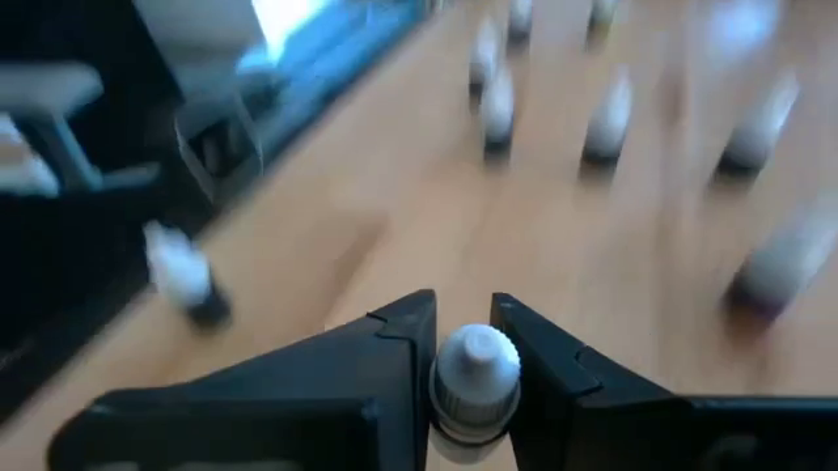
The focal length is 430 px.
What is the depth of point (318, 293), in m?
0.192
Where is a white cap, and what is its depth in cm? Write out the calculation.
Pixel: (178, 266)
Edge pixels: (153, 281), (192, 247)
Apparent span = √((192 - 153)² + (281 - 247)²) = 52 px
Real span ≈ 1.9 cm
Depth = focal length × real span / apparent span = 430 × 1.9 / 52 = 15.7 cm
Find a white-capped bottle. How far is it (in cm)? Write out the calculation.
Pixel: (612, 115)
Edge pixels: (594, 112), (629, 121)
Apparent span = √((629 - 594)² + (121 - 112)²) = 36 px
Real span ≈ 1.7 cm
Depth = focal length × real span / apparent span = 430 × 1.7 / 36 = 20.3 cm
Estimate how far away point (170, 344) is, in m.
0.181
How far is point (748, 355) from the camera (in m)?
0.151
